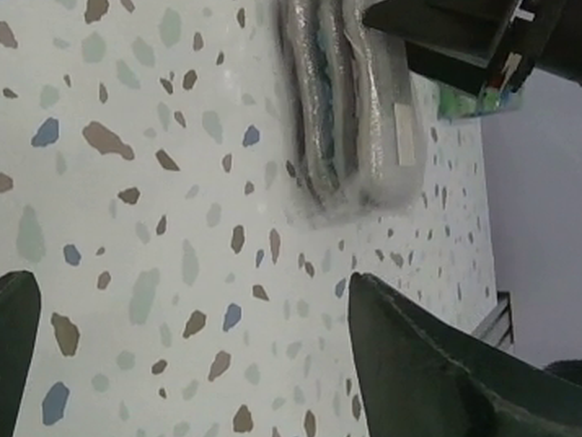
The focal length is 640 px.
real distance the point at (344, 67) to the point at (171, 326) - 19.5 centimetres.
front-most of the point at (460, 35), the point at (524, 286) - The point at (460, 35).
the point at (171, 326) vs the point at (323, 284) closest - The point at (171, 326).
